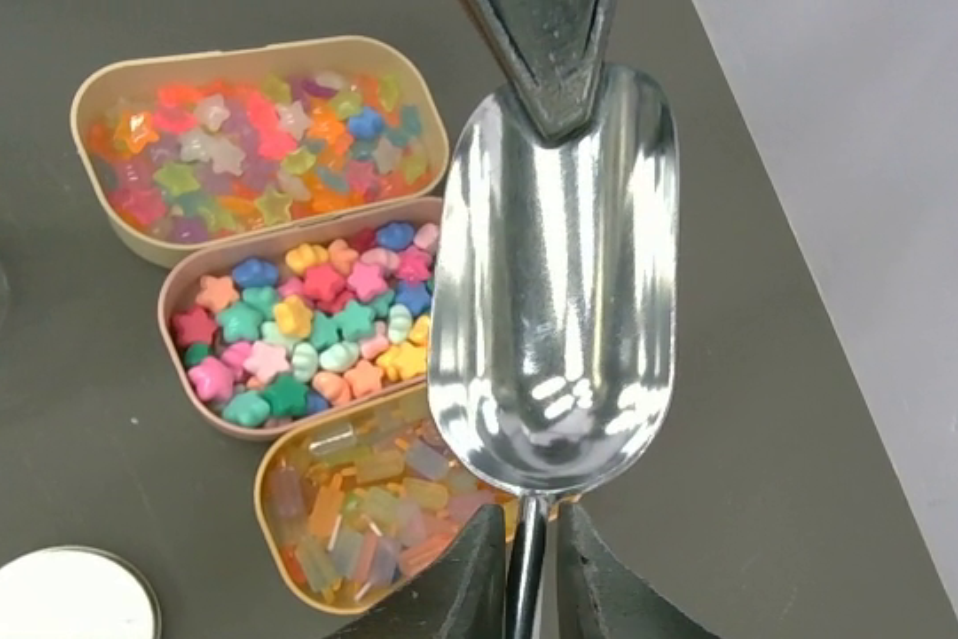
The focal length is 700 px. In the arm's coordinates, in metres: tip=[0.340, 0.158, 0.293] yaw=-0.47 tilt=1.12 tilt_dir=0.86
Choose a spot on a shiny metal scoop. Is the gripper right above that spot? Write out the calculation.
Shiny metal scoop: pixel (554, 272)
Where the gripper would land: (530, 519)
Error right in the image ≈ 0.005 m
Error up in the image ≈ 0.057 m
Image right, in the arm's axes = (cos(yaw), sin(yaw)) = (cos(-0.47), sin(-0.47)) = (0.892, -0.453)
Image up, in the arm's axes = (-sin(yaw), cos(yaw)) = (0.453, 0.892)
Move = error right × image right + error up × image up = 0.005 × (0.892, -0.453) + 0.057 × (0.453, 0.892) = (0.030, 0.049) m
New position = tip + move = (0.340, 0.158) + (0.030, 0.049) = (0.370, 0.207) m
Distance to move = √(0.030² + 0.049²) = 0.057 m
Lined up (within 0.02 m)? 0.057 ≥ 0.02, so no
